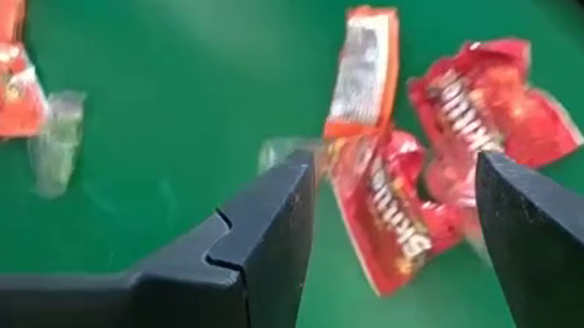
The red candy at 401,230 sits 14.3 centimeters from the gripper's fingertips.
